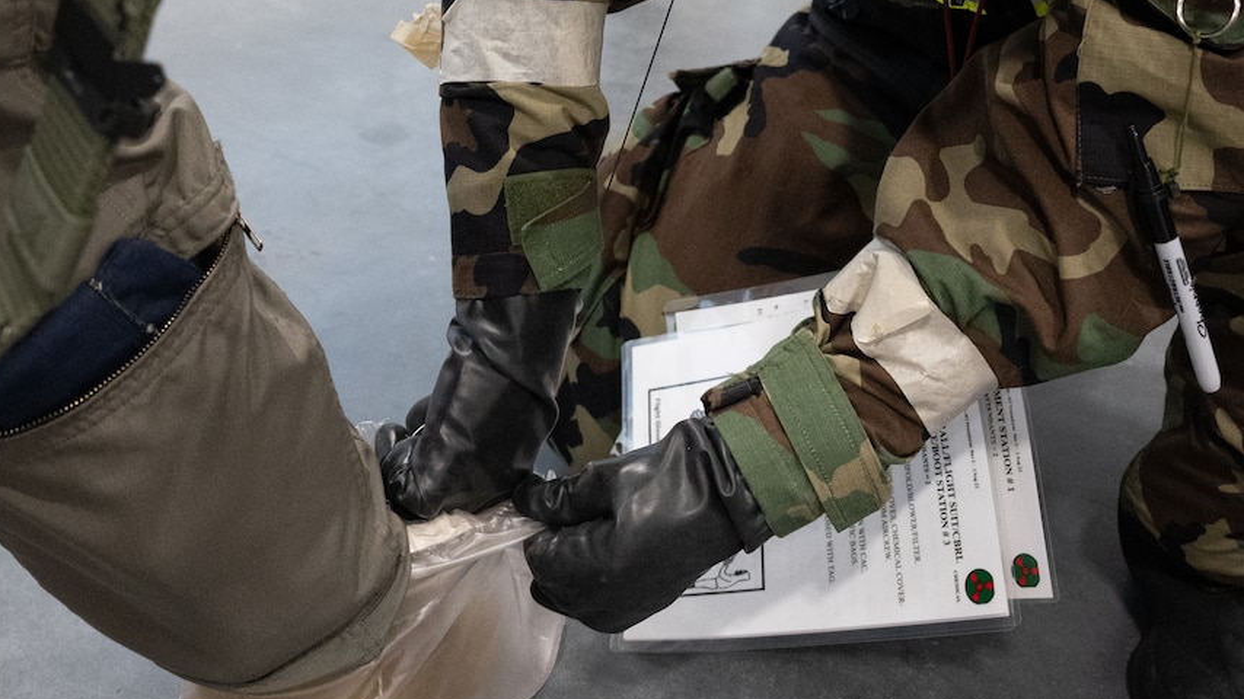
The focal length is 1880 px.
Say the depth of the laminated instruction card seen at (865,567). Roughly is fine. 923 millimeters
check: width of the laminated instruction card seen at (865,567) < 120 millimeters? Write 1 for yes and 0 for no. 0
